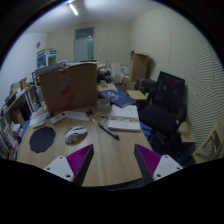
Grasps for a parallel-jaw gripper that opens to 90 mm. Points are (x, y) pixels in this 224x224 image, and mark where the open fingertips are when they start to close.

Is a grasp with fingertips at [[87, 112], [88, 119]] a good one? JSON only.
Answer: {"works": false, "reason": "finger_hits_object"}

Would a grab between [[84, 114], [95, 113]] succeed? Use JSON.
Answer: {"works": true}

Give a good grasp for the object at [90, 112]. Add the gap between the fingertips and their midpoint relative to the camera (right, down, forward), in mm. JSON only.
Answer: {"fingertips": [[84, 114], [94, 112]], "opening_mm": 66, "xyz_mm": [-151, 10, 570]}

